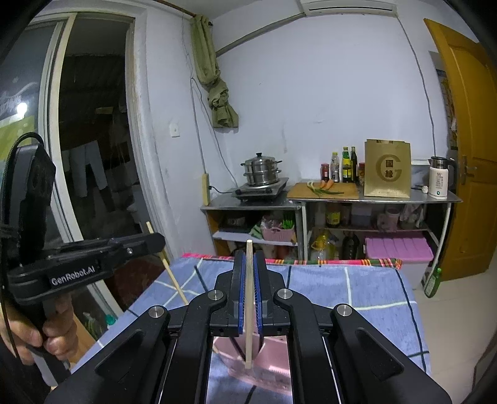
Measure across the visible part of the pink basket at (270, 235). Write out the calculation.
True span ≈ 21.2 cm
Edges: (262, 234), (293, 235)
Apparent span = √((293 - 262)² + (235 - 234)²) = 31 px
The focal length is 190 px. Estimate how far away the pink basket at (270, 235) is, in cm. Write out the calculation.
Distance = focal length × true span / apparent span = 190 × 21.2 / 31 = 129.9 cm
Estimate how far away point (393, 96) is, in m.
0.923
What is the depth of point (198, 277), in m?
0.570
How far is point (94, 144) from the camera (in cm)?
186.8
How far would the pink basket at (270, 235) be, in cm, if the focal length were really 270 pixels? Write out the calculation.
Distance = focal length × true span / apparent span = 270 × 21.2 / 31 = 184.6 cm
